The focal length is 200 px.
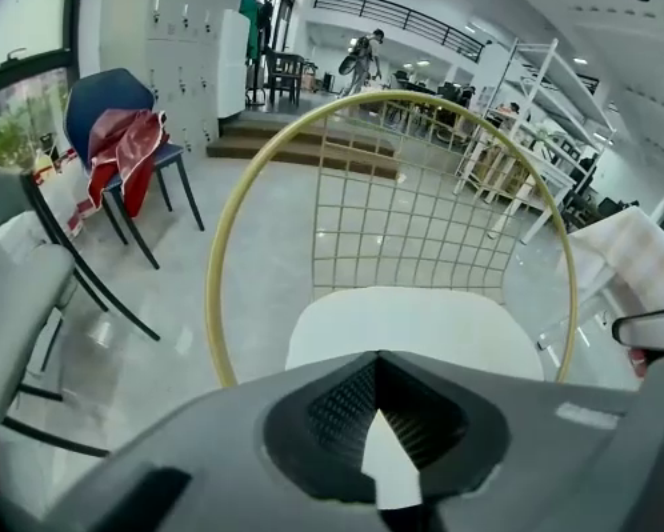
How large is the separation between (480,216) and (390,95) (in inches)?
74.63

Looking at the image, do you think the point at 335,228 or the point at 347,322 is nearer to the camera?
the point at 347,322

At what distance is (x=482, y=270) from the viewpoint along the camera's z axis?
3.444 ft

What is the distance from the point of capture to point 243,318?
73.2cm

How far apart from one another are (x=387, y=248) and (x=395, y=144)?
1.62 meters

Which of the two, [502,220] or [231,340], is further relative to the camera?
[502,220]

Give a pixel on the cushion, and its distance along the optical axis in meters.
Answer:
[406, 316], 0.291 meters

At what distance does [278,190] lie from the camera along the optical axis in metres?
1.33

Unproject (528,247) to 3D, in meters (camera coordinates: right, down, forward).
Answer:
(1.825, -0.160, 1.351)

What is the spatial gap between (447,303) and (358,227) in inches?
35.54

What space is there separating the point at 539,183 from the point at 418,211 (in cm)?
124.6

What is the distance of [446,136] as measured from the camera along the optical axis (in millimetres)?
2577

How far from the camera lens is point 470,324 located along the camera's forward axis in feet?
0.94

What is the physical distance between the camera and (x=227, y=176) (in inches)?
54.86

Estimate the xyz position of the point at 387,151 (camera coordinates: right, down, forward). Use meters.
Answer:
(0.534, -1.183, 1.838)

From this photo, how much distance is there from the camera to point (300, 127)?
0.18m

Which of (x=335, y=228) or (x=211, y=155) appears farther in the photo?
(x=211, y=155)

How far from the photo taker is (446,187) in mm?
1884
